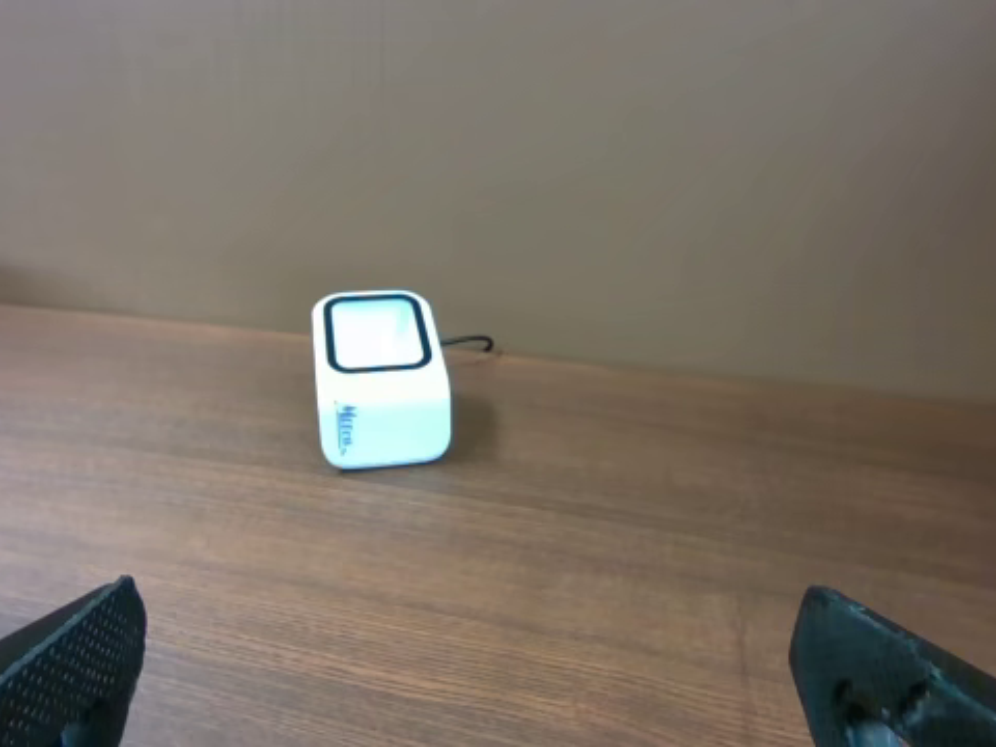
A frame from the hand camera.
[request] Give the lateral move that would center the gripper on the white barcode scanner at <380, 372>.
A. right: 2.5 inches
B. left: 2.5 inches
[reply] B
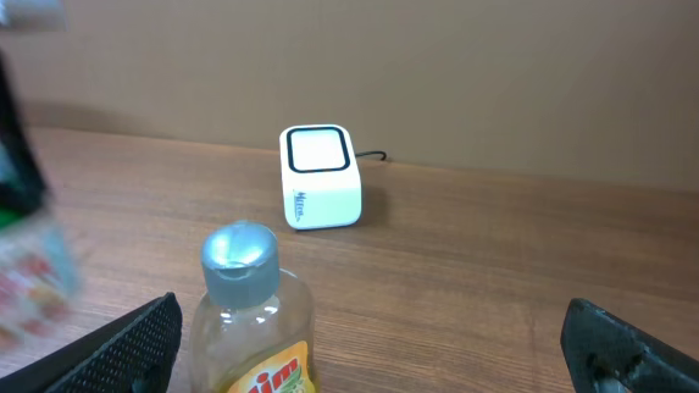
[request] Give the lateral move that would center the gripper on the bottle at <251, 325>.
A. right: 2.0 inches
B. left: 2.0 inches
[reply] B
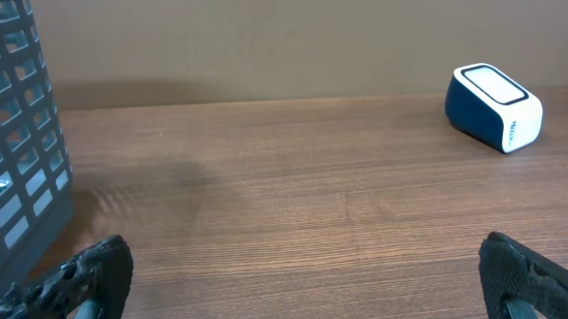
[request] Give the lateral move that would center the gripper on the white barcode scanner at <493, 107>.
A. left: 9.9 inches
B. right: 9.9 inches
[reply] B
